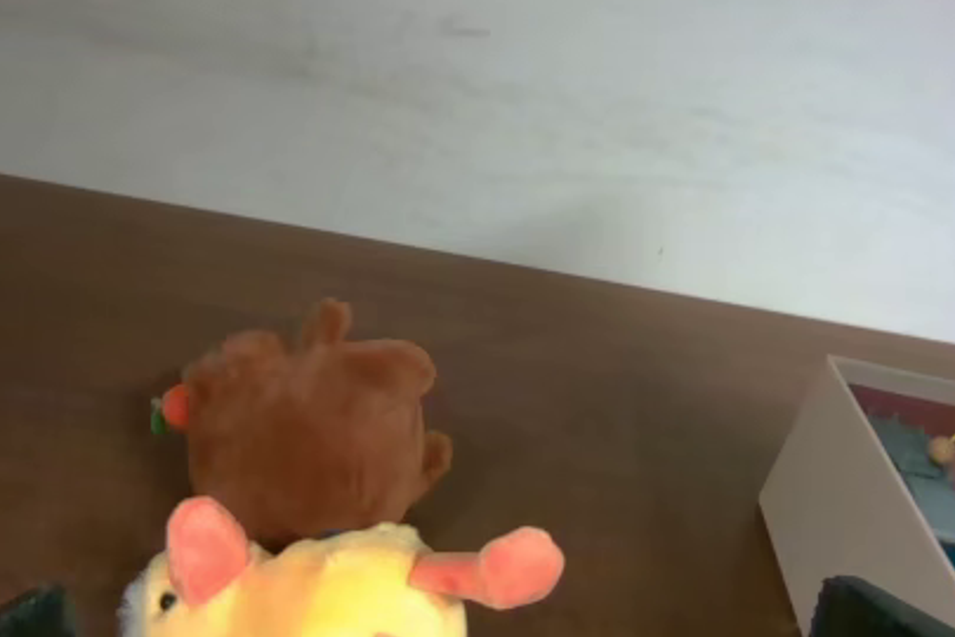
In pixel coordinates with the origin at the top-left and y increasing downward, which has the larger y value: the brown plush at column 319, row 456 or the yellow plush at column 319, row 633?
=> the yellow plush
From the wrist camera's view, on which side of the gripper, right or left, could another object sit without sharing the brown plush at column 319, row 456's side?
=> right
